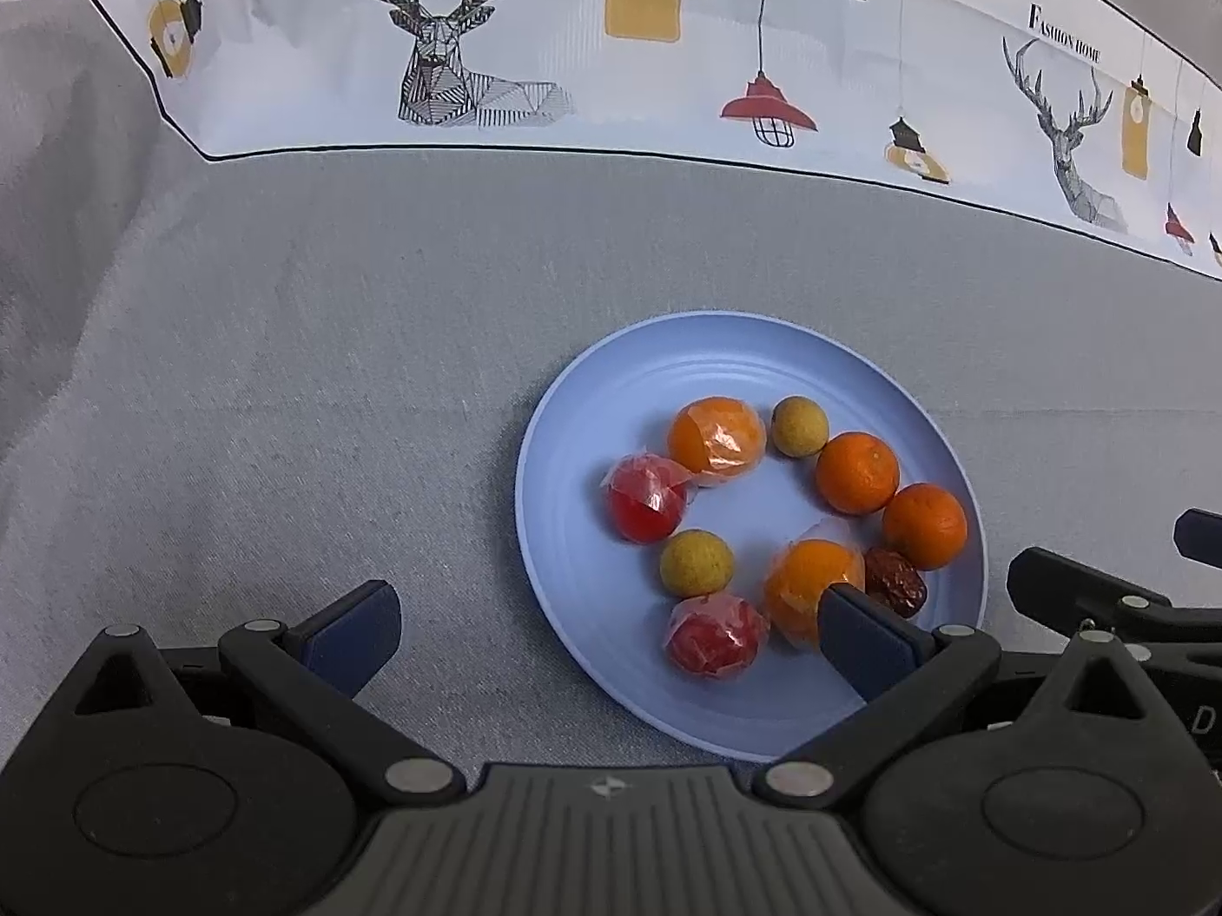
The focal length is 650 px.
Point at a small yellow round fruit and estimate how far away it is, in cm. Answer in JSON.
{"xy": [697, 563], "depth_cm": 22.8}
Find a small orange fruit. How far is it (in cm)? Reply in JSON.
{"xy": [813, 563], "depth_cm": 22.9}
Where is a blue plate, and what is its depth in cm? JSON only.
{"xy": [611, 405], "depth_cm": 27.8}
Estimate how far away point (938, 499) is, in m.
0.247
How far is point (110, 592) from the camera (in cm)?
19.5
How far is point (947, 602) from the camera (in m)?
0.242
